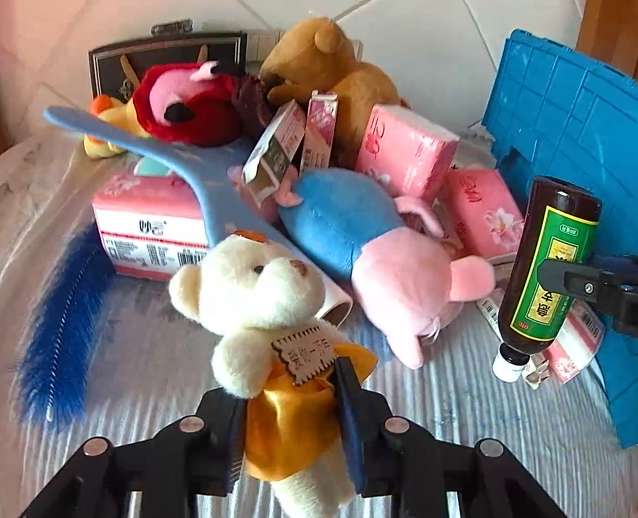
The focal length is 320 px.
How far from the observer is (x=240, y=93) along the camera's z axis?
0.880 feet

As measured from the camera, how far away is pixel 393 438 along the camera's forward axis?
2.76 inches

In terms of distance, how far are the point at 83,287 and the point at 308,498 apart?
9.58 inches

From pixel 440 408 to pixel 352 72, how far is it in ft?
1.096

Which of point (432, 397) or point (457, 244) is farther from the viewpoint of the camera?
point (457, 244)

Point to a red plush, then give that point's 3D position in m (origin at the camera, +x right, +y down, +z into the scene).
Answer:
(187,107), at (-0.115, -0.140, 0.250)

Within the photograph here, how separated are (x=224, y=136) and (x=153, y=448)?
0.292m

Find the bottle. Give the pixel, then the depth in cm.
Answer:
(529,278), 16.7 cm

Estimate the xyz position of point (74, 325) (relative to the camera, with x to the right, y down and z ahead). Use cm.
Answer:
(-18.8, 4.9, 19.2)

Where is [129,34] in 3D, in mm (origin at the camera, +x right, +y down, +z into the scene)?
(-371, -477, 453)

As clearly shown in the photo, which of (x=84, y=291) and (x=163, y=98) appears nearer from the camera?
(x=84, y=291)

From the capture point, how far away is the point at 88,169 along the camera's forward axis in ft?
1.242

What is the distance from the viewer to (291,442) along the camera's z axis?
0.275ft

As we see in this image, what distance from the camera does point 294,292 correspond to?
0.095m

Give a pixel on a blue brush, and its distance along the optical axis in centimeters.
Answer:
(57, 326), 18.2 centimeters

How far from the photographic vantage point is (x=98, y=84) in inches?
15.78

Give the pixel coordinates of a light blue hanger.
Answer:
[208, 175]

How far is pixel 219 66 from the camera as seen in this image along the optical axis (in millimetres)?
253

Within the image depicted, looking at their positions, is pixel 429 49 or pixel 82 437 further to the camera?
pixel 429 49

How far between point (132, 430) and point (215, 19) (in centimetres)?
68.4

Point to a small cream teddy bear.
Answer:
[255,295]

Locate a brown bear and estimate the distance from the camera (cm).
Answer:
(328, 66), 29.1 cm

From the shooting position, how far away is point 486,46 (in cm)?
58.2
